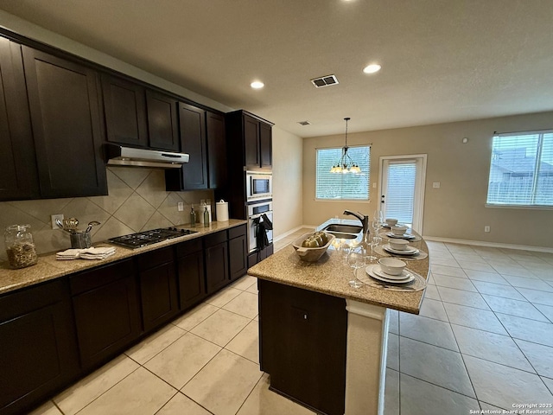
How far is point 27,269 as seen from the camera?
5.01 feet

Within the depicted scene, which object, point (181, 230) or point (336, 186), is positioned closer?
point (181, 230)

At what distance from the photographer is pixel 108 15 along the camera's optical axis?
64.3 inches

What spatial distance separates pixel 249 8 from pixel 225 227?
2.16m

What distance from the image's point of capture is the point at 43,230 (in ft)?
6.00

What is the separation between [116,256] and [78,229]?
555 mm

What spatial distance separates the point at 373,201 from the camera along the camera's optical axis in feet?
18.5

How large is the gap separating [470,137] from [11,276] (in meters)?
6.83

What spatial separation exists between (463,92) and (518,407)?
139 inches

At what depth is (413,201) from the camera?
5250 millimetres

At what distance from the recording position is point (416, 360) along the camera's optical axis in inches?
72.1

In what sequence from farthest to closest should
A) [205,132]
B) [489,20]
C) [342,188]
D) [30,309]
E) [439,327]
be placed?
[342,188] → [205,132] → [439,327] → [489,20] → [30,309]

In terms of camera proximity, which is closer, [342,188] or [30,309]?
[30,309]

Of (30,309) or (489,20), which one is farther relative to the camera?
(489,20)

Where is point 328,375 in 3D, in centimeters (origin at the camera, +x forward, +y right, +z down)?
(132, 31, 100)

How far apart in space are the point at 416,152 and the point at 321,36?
14.0 feet

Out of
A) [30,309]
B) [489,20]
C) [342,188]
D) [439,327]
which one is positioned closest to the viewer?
[30,309]

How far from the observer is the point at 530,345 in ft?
6.46

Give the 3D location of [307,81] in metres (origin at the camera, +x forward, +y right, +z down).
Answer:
(2.74, 0.38, -1.56)

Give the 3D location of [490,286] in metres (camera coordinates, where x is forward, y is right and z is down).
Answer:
(3.00, 2.90, 1.07)

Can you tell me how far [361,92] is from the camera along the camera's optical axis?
3.11m

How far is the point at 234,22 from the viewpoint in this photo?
172 cm

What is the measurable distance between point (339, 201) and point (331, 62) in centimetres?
415
